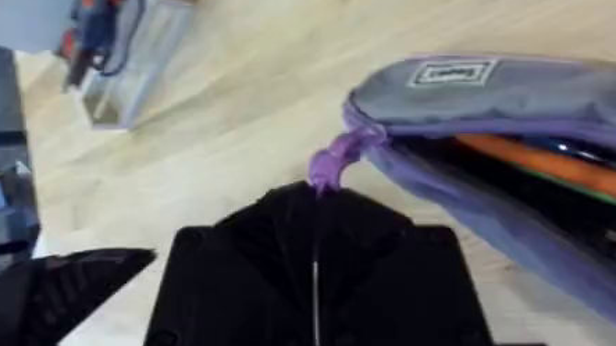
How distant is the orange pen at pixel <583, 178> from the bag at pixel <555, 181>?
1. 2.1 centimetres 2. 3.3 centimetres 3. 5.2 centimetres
1

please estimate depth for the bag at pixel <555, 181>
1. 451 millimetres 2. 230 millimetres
2

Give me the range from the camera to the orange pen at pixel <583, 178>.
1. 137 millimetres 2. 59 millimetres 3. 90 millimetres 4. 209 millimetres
4

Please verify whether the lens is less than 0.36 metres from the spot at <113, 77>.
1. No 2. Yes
1

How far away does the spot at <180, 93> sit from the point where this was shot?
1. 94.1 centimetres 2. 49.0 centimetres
2

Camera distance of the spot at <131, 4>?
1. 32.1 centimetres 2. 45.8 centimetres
2

